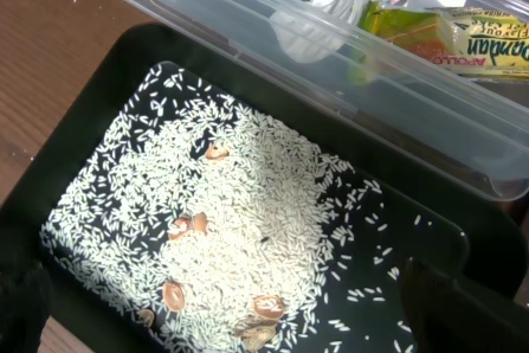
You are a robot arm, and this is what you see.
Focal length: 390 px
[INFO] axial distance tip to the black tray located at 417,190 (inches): 5.1
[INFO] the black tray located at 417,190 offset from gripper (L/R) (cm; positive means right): +12.2
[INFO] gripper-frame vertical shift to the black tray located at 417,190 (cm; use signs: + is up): -5.8
